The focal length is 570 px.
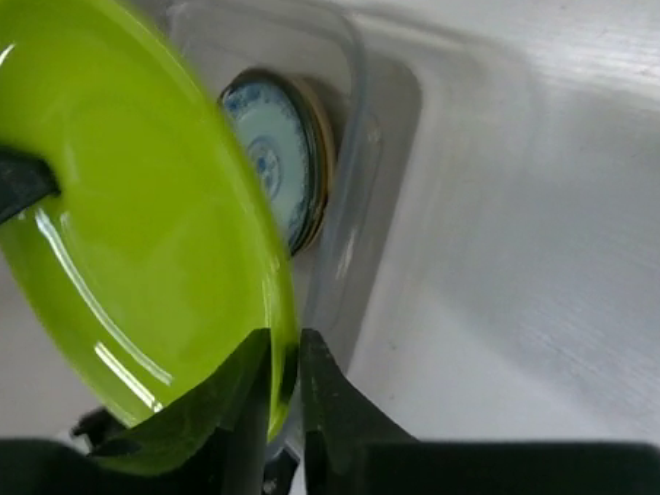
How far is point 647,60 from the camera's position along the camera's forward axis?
27.0cm

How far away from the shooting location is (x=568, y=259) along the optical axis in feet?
1.008

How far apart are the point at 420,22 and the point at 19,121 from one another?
0.256 meters

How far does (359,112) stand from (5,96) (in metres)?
0.167

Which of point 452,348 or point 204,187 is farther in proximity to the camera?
point 452,348

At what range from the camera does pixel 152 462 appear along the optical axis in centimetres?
6.4

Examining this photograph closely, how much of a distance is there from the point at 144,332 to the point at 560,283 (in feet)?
0.720

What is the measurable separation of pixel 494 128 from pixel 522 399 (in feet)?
0.520

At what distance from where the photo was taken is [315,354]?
119mm

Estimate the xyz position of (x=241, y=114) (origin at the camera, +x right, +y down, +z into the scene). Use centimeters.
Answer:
(-7.2, -10.7, 46.1)

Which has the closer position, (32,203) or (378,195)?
(32,203)

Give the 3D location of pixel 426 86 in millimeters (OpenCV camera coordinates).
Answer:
(60, -101, 366)

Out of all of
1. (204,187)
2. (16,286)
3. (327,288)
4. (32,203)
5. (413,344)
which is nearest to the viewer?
(204,187)

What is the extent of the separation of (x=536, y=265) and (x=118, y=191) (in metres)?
0.229

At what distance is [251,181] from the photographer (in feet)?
0.426

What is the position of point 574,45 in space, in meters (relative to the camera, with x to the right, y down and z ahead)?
(0.123, -0.101, 0.294)

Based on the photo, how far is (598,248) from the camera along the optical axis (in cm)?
29.5

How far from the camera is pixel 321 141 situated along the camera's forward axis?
40.5 centimetres

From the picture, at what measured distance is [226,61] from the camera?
53.2 cm

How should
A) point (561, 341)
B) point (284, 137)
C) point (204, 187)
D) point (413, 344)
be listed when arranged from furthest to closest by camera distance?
point (284, 137) → point (413, 344) → point (561, 341) → point (204, 187)

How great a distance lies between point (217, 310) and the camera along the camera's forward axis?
17.6cm

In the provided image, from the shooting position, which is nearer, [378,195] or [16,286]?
[378,195]

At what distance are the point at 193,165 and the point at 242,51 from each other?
0.386 metres
